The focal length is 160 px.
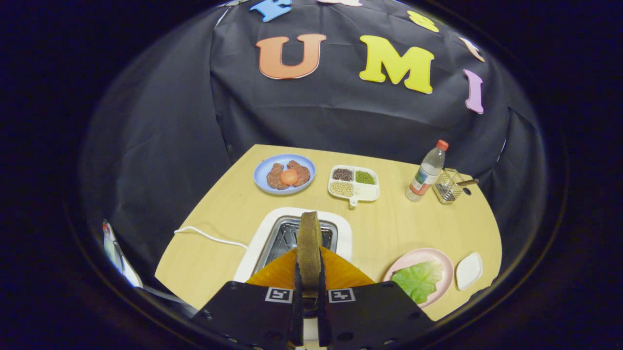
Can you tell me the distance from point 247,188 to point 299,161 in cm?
21.6

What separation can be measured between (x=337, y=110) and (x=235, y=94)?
514 millimetres

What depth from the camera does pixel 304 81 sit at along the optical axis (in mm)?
569

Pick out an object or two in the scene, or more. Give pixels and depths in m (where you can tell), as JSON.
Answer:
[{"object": "wooden table", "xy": [219, 214], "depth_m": 0.375}, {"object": "clear bottle", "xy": [427, 172]}, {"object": "white divided tray", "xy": [365, 194], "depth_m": 0.451}, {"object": "white toaster", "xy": [341, 229], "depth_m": 0.185}, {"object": "blue plate", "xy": [262, 170], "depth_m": 0.521}, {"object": "white cord", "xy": [209, 236]}]

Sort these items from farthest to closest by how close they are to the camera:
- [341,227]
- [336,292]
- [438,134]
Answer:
[438,134]
[341,227]
[336,292]

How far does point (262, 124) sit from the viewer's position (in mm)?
716

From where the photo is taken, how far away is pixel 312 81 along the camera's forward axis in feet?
1.858

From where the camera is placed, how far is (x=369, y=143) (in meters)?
0.731

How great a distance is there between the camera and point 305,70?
0.528m

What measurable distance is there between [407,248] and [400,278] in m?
0.107

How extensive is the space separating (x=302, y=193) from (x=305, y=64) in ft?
2.060

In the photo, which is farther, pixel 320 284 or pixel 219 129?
pixel 219 129

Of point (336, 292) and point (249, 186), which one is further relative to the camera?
point (249, 186)

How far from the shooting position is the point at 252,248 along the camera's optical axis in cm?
15.6

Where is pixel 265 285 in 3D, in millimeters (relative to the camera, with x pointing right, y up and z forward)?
(-32, -76, 70)

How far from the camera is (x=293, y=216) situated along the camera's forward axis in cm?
20.4

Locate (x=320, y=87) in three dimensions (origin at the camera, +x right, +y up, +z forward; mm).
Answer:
(20, 463, 584)

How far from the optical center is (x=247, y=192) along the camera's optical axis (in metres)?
0.460
